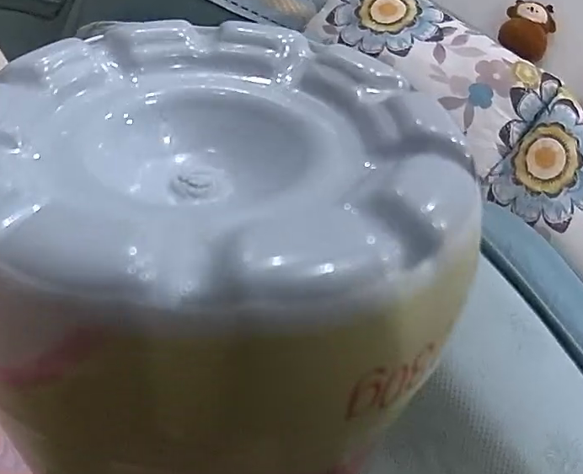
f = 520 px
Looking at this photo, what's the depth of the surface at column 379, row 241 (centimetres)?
Looks like 5.0 cm.
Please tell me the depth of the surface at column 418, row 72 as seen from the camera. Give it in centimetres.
Looks like 119.6 cm.
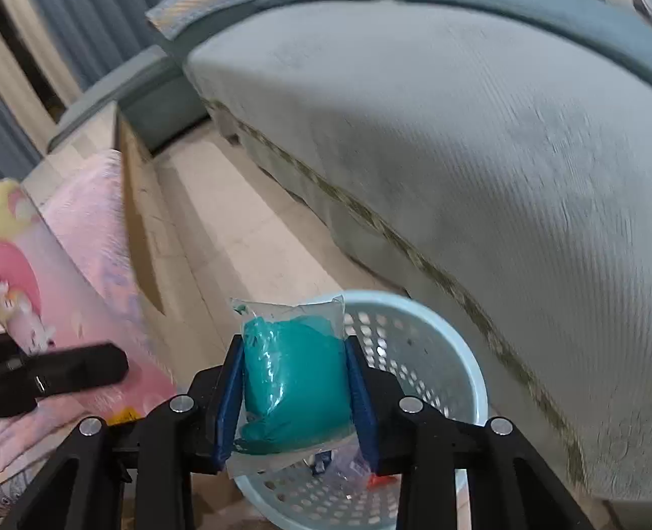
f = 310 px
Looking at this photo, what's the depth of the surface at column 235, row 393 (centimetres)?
Looks like 9.6 cm.
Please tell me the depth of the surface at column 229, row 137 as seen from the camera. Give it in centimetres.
Looks like 116.3 cm.
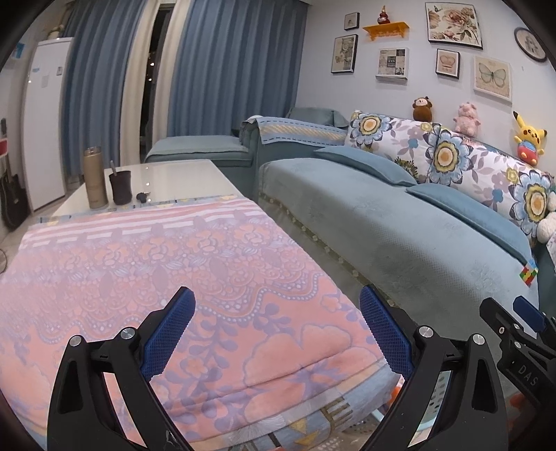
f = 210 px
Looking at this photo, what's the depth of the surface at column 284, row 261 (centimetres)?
Looks like 38.0 cm.
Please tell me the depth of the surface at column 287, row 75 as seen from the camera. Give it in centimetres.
Looks like 212.6 cm.
